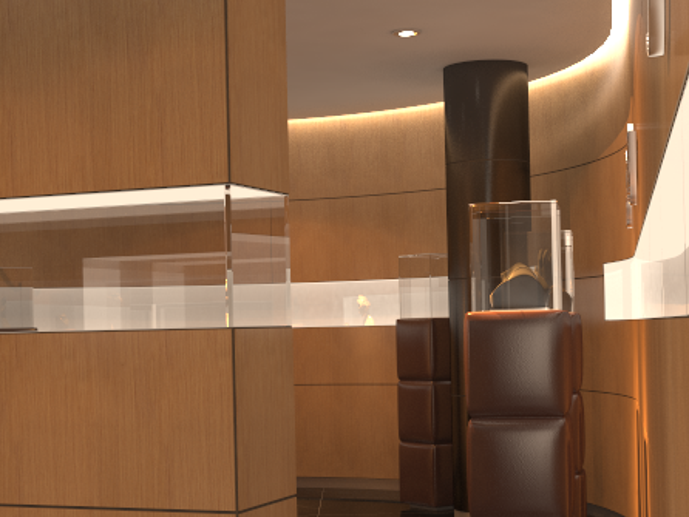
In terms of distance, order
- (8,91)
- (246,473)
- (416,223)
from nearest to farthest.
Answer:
(246,473) → (8,91) → (416,223)

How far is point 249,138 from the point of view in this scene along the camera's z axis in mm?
3953

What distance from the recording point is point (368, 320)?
12.1 metres

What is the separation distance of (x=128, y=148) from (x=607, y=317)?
20.6 feet

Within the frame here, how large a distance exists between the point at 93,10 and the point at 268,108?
578mm

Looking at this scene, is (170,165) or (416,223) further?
(416,223)

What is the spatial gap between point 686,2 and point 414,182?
9.63 meters

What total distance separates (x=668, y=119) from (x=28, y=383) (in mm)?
2055

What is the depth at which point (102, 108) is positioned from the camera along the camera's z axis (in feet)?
13.1

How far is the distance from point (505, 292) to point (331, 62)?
3.84m

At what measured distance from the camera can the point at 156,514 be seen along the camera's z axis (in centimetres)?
388

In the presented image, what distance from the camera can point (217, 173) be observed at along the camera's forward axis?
3.85 metres

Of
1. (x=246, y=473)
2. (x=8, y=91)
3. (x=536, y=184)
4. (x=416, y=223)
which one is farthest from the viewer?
(x=416, y=223)

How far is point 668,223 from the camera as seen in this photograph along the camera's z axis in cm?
328

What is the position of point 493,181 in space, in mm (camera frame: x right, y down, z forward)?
(1053, -543, 9709)

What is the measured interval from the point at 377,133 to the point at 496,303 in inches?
234

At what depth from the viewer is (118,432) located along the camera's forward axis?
155 inches

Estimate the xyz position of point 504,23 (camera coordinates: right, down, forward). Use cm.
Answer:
(100, -146, 861)

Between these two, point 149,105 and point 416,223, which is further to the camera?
point 416,223

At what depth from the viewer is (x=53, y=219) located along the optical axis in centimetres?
405

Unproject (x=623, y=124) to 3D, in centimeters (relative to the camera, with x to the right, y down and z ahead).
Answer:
(185, -89, 916)

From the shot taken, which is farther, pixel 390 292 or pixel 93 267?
pixel 390 292

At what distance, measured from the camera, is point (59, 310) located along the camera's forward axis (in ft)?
13.2
